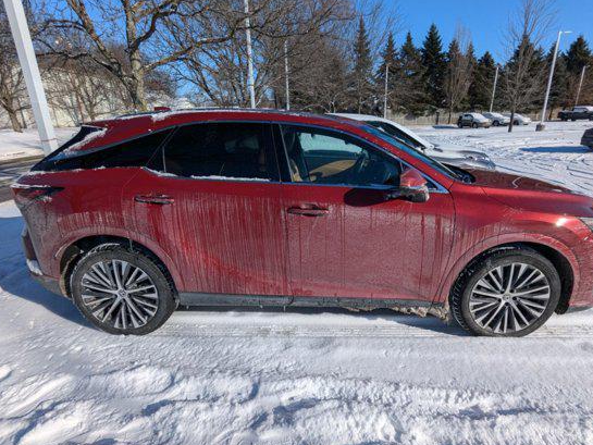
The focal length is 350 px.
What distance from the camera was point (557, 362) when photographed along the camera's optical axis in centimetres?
242

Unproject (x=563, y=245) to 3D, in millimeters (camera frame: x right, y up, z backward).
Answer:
(1995, -171, -2507)

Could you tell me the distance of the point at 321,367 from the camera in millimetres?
2459

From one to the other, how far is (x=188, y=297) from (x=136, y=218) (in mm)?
753

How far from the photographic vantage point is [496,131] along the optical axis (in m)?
27.6

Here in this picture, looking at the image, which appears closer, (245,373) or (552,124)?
(245,373)

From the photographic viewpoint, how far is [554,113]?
5123 cm

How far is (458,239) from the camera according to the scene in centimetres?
251

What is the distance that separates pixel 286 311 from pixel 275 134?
1558mm

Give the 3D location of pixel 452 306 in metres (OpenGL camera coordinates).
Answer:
(1.25, -0.67, -2.73)

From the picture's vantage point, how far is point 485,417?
200 cm

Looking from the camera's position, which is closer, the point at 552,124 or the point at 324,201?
the point at 324,201

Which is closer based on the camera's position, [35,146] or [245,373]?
[245,373]

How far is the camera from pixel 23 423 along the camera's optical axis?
207cm

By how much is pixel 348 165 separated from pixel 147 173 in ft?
5.04

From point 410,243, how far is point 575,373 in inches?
55.7

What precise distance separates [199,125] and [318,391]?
2.12 m

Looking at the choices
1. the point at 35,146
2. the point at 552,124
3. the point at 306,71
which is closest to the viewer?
the point at 306,71

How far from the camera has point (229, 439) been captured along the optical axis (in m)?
1.93

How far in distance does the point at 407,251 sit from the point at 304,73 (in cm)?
1255

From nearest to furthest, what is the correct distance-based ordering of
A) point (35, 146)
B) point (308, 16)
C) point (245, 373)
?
1. point (245, 373)
2. point (308, 16)
3. point (35, 146)

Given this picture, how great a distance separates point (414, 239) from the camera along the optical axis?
8.32ft

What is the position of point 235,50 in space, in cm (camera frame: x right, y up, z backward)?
(-189, 538, -1100)
